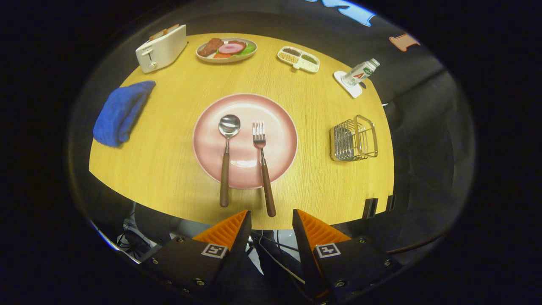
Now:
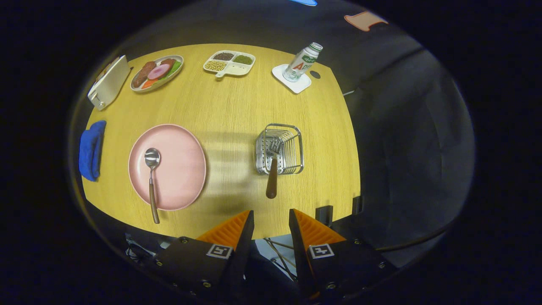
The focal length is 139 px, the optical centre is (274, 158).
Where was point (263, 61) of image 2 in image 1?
[325, 64]
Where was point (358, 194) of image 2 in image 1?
[391, 193]
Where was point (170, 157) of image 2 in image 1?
[253, 128]
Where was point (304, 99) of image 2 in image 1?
[359, 104]
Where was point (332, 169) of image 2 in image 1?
[378, 166]
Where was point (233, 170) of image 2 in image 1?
[311, 153]
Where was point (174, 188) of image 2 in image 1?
[257, 161]
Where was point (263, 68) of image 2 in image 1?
[326, 70]
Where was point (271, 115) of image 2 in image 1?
[339, 111]
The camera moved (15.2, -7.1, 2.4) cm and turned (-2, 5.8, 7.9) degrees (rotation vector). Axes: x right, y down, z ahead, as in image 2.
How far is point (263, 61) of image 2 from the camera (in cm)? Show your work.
Match in image 1: (325, 64)
Lens distortion: too large to triangulate
Depth ≈ 42.7 cm
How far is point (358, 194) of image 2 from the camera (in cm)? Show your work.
Match in image 1: (391, 193)
Lens distortion: too large to triangulate
Depth ≈ 45.6 cm
